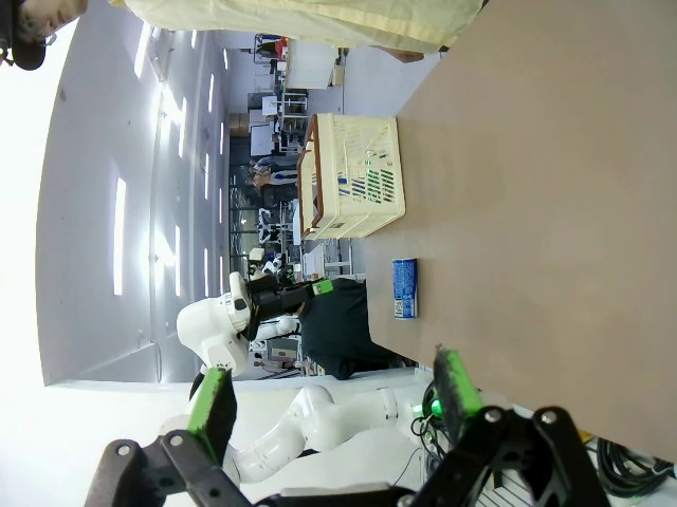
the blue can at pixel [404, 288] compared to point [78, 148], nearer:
the blue can at pixel [404, 288]
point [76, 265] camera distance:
2.25 m
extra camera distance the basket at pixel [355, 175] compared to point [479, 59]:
0.34 m
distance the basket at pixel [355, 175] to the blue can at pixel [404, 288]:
0.28 m
